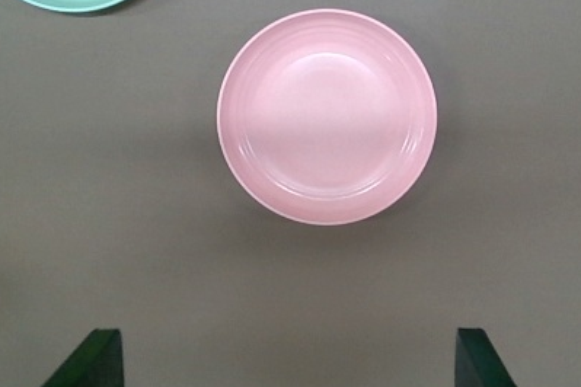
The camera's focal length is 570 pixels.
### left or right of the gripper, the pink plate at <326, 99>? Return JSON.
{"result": "right"}

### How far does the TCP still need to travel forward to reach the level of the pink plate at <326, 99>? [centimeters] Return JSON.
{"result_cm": 36.8}

